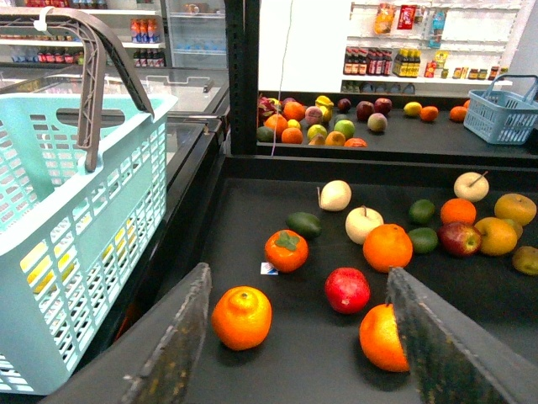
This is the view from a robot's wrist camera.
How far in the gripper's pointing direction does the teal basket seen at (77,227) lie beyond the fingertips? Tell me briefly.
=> The teal basket seen at (77,227): 0.167 m.
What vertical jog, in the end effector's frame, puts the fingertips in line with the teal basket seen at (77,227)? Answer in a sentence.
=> The up/down move of the end effector in its own frame that lines it up with the teal basket seen at (77,227) is 0.094 m down.
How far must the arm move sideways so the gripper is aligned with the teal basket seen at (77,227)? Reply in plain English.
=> 0.176 m to the left to line up with the teal basket seen at (77,227).
